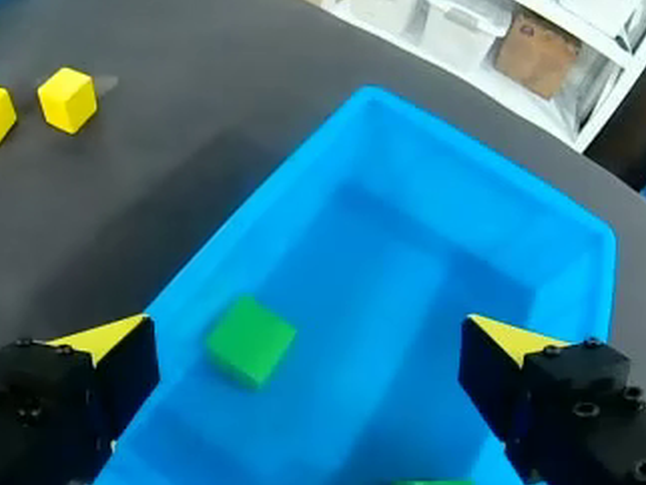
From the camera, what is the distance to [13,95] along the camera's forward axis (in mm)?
258

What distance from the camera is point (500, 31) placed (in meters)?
1.168

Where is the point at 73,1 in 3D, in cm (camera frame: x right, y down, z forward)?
(-26.4, -24.0, 33.2)

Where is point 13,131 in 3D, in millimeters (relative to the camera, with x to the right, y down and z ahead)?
(-227, -71, 242)

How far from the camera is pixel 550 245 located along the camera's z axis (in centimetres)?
22.1

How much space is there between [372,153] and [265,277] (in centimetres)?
9.3

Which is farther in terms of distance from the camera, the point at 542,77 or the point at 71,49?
the point at 542,77

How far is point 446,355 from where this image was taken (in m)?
0.221

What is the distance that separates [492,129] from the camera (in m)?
0.333

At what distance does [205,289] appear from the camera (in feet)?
0.514

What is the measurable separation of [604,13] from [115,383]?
1.438 m

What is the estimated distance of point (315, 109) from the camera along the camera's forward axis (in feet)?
0.999

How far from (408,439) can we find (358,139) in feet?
0.544

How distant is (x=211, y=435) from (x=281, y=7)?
379 mm

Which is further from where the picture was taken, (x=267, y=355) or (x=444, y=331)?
(x=444, y=331)

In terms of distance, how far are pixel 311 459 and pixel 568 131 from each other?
1.513 meters

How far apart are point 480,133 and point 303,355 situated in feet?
0.770

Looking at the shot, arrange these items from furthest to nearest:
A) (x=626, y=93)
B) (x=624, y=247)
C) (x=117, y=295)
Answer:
(x=626, y=93), (x=624, y=247), (x=117, y=295)

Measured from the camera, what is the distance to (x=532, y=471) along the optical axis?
7.4 cm

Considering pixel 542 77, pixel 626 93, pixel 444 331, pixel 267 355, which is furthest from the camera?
pixel 542 77

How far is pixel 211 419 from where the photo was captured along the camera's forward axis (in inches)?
7.19

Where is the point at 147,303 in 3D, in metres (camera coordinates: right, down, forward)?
(-0.091, 0.034, 0.208)

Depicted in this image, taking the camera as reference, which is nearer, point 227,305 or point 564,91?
point 227,305
